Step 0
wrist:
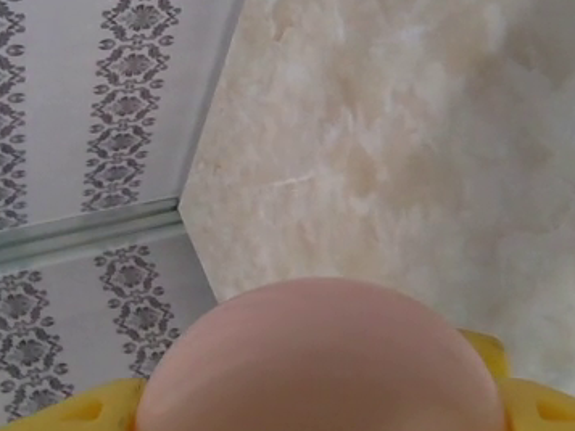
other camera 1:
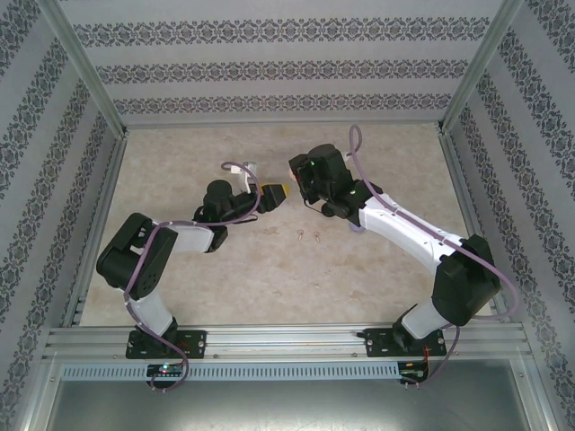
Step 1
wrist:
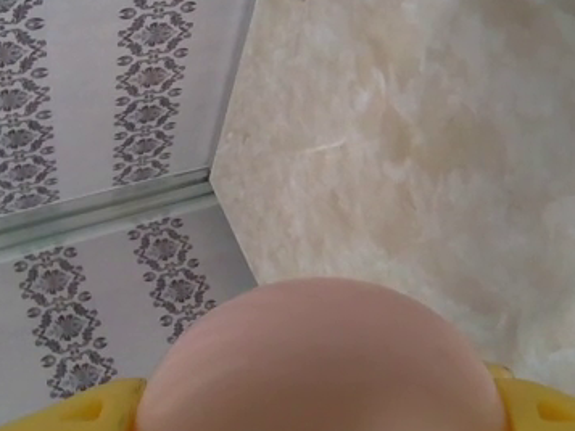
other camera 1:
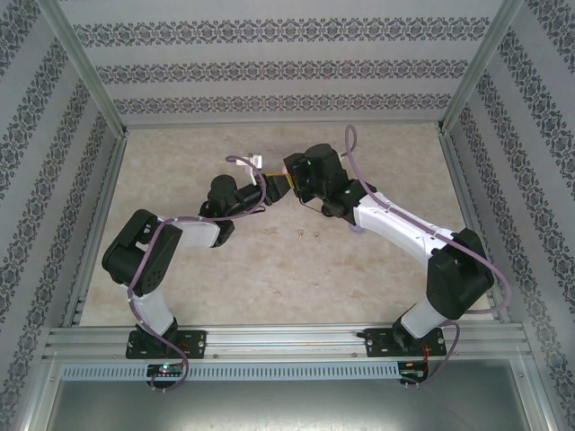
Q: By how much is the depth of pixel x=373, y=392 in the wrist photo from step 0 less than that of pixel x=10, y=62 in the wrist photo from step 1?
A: 47.4 cm.
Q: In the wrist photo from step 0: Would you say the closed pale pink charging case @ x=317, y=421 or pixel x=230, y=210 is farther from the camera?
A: Pixel x=230, y=210.
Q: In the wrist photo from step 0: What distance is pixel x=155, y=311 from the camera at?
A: About 79.8 cm.
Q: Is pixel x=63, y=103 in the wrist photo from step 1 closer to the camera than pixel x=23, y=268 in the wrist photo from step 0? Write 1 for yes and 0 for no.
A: 1
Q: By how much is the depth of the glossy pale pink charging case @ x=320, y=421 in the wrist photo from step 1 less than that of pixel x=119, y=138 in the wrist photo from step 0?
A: 62.9 cm.
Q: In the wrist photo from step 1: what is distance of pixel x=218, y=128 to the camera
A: About 74.8 cm.
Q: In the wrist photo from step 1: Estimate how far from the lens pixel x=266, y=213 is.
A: About 65.3 cm.
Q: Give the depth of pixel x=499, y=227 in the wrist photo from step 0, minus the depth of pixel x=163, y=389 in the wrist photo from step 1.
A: 26.4 cm.
